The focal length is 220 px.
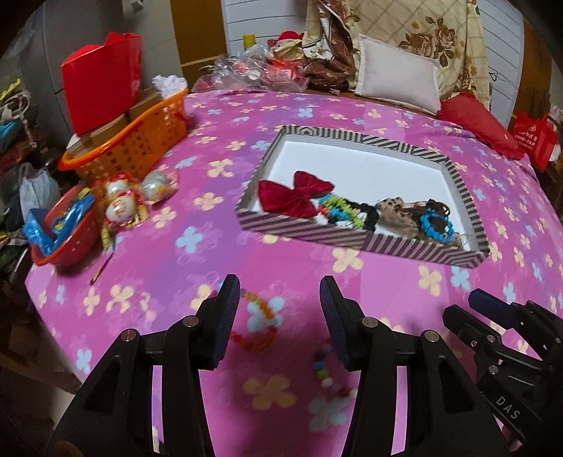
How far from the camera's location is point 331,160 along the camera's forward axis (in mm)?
346

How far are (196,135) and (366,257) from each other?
0.450 metres

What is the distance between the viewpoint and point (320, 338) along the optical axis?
17.9 cm

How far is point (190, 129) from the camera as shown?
480 mm

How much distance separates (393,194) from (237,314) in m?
0.267

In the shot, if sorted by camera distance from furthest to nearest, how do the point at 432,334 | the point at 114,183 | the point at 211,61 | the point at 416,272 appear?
the point at 211,61 → the point at 114,183 → the point at 416,272 → the point at 432,334

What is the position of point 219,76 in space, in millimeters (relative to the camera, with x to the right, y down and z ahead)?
(-219, -577, 642)

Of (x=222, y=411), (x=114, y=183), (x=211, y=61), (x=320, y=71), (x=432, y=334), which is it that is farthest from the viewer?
(x=211, y=61)

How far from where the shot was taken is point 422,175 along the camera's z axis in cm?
31.7

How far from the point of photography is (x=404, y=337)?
69 millimetres

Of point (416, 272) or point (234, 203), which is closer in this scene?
point (416, 272)

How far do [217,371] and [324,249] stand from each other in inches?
6.73

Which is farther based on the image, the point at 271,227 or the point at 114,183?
the point at 114,183

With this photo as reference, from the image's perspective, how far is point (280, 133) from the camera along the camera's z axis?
13.99 inches

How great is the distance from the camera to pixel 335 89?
2.403 ft

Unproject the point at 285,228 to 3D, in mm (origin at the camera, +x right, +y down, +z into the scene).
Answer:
(8, -2, 239)

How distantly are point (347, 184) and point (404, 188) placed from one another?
0.096 m

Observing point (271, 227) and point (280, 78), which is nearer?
point (271, 227)

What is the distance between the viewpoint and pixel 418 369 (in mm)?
54

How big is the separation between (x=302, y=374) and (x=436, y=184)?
0.362 metres

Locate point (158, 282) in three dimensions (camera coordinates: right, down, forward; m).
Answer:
(-0.141, 0.062, 0.222)

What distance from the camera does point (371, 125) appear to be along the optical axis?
1.480ft

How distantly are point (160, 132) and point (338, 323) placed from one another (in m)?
0.473
